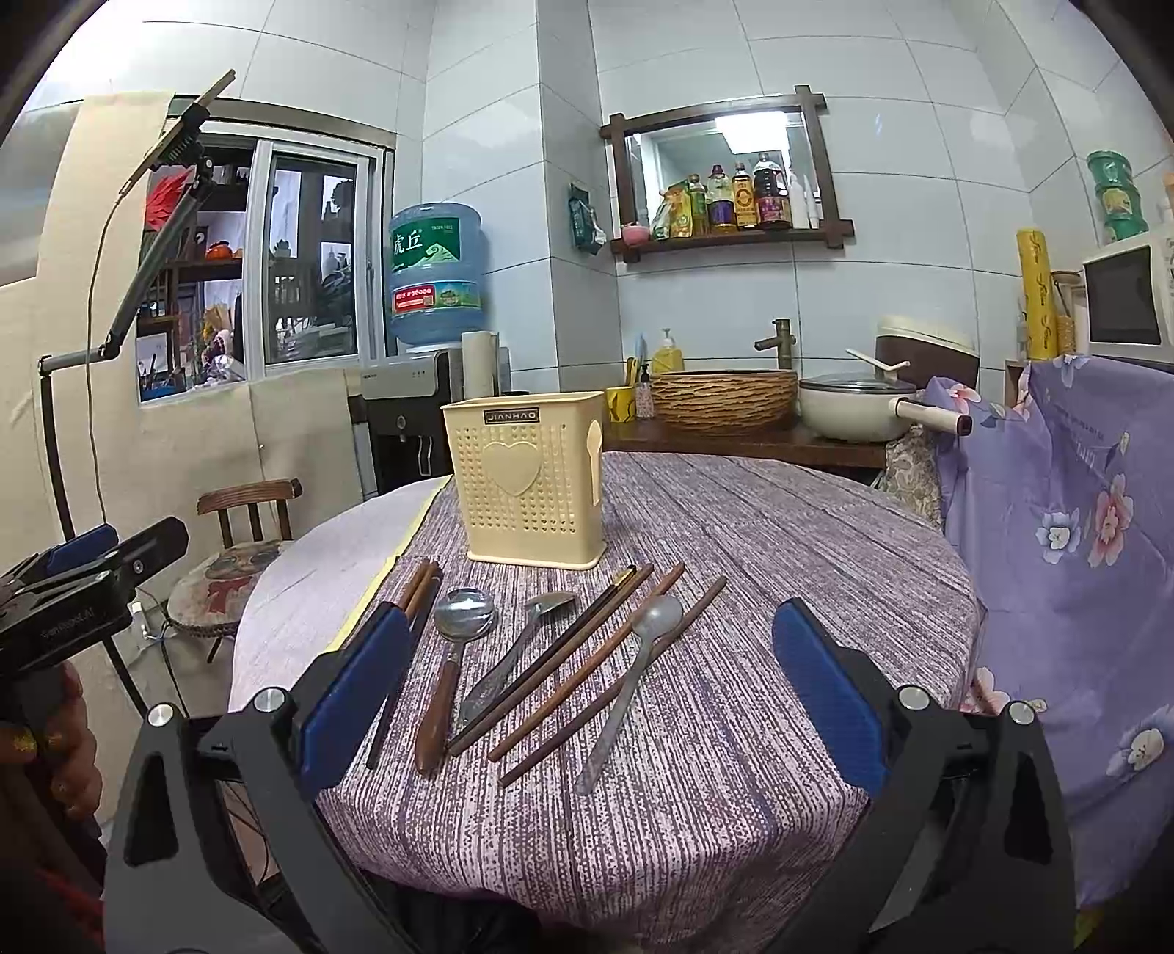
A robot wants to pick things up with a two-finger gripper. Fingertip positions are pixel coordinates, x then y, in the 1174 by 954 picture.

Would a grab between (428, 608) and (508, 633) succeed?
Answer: Yes

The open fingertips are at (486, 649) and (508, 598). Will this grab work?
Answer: No

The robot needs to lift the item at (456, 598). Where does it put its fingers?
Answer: [[421, 627], [508, 611]]

